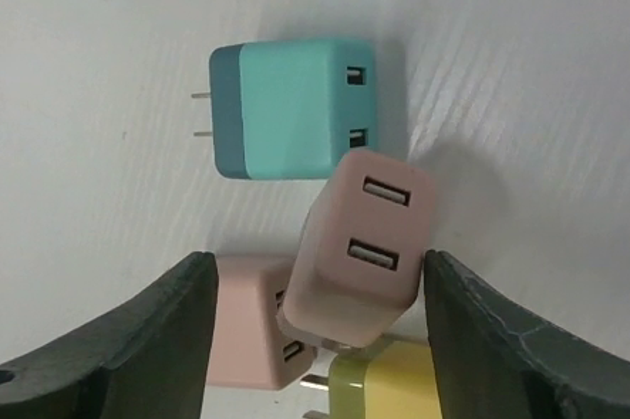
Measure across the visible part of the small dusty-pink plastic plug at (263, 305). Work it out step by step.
Actual span ≈ 4.1 cm
Opposite edges: (260, 388), (265, 258)
Span in the image = √((265 - 260)² + (388 - 258)²) = 130 px
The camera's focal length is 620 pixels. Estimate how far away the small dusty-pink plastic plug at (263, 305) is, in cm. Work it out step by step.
Distance = focal length × actual span / span in the image = 620 × 4.1 / 130 = 19.6 cm
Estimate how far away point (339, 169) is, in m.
0.156
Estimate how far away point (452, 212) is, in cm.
18.0
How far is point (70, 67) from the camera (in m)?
0.261
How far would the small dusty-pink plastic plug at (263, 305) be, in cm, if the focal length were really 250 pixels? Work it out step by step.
Distance = focal length × actual span / span in the image = 250 × 4.1 / 130 = 7.9 cm
